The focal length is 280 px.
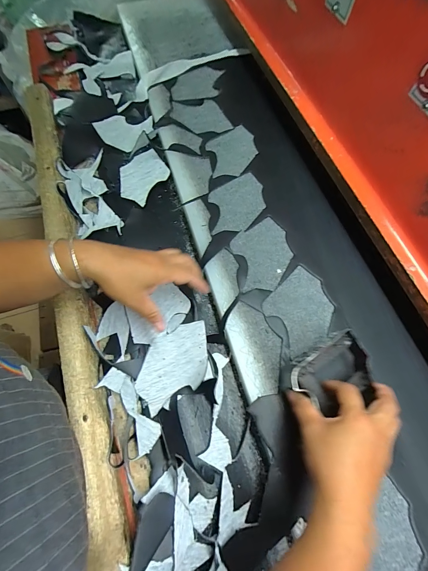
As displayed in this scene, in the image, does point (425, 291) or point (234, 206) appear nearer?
point (425, 291)

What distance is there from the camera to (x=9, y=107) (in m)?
1.283

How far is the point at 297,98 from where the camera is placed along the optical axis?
0.513 metres

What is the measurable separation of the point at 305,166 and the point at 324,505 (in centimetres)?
53.3

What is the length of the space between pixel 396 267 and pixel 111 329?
421mm

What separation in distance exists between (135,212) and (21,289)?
0.253m

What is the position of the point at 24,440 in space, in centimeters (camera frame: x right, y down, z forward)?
(-13.9, 11.4, 20.6)

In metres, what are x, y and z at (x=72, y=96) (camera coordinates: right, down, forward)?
(-0.286, -0.383, 0.569)

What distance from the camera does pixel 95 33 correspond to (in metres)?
0.664

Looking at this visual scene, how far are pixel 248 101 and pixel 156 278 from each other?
1.613ft

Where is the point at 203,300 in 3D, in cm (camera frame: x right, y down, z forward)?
(-1.7, 2.5, 46.9)

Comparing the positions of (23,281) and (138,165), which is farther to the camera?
(138,165)

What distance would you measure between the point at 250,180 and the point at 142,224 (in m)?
0.216

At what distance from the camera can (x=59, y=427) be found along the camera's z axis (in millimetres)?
258

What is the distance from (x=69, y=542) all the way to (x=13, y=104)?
5.550ft

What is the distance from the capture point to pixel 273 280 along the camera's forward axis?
1.471 feet

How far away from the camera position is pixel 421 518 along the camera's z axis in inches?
13.02

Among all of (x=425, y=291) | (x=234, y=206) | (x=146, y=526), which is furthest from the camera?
(x=234, y=206)

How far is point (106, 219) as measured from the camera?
0.493 metres

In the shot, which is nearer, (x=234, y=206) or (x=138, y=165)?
(x=234, y=206)

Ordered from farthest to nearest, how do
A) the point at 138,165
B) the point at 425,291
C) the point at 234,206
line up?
the point at 138,165
the point at 234,206
the point at 425,291

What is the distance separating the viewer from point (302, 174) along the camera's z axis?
0.544m

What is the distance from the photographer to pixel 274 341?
1.348ft
